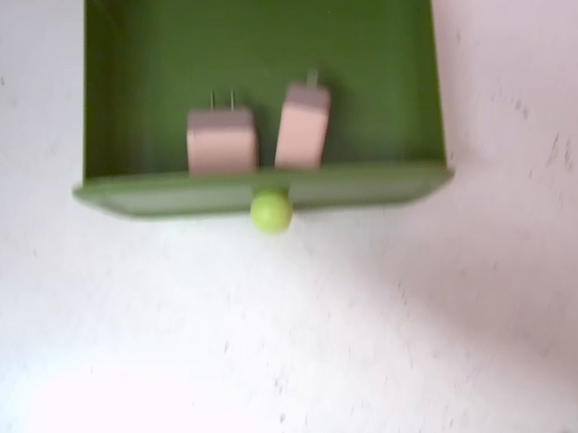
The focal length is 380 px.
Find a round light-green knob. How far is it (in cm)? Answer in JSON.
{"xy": [271, 211], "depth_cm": 20.5}
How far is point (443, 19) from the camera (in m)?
0.27
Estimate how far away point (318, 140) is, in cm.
21.9
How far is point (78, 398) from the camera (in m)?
0.23
